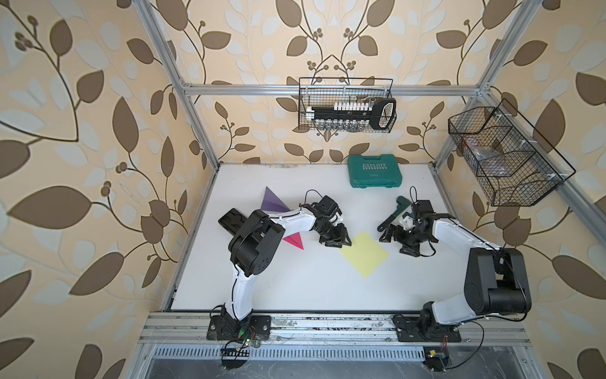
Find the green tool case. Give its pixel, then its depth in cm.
(383, 171), 114.3 cm
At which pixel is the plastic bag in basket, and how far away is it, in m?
(491, 162), 0.714 m
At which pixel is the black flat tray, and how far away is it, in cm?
(232, 217), 100.8 cm
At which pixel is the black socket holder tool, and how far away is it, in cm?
(380, 113), 86.1 cm
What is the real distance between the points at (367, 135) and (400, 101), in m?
0.212
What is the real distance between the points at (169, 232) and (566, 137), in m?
1.304
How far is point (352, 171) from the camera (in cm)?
115.0
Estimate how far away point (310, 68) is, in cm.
89.6
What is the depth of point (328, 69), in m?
0.896
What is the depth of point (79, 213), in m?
0.555
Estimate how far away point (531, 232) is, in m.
0.733
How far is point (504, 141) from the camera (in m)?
0.792
